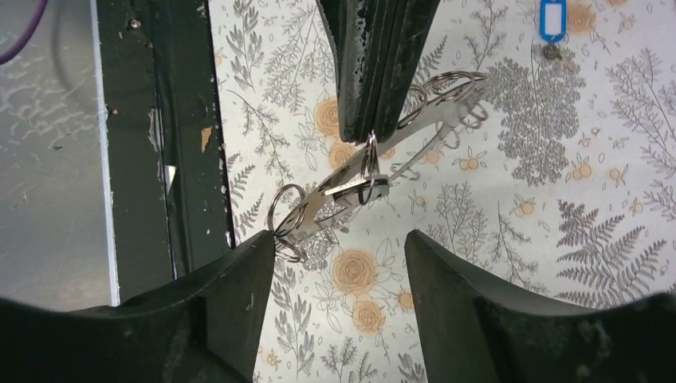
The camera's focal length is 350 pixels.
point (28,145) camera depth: 14.4 in
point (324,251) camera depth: 12.6 in
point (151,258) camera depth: 13.2 in
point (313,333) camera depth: 12.4 in
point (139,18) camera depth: 14.2 in
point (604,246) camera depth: 11.5 in
